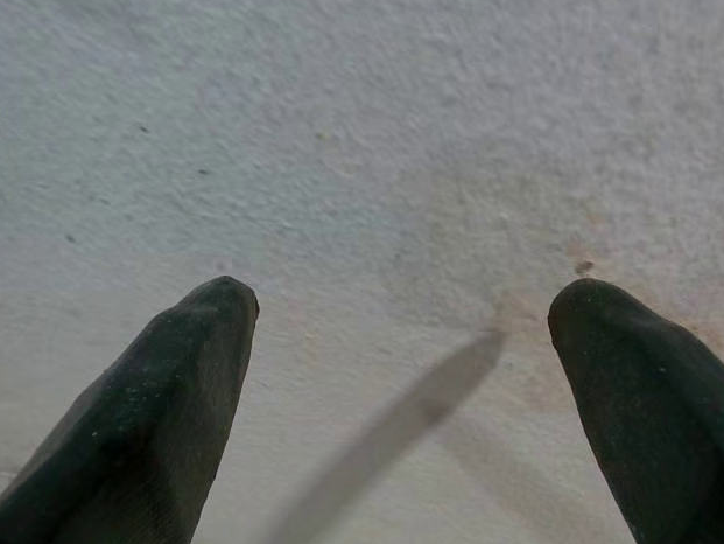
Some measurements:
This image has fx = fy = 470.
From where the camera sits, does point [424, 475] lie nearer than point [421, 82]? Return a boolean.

false

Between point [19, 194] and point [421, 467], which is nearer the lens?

point [19, 194]

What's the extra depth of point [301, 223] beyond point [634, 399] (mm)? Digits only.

37

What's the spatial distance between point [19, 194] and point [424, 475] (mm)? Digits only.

156

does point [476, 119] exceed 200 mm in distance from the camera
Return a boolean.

false

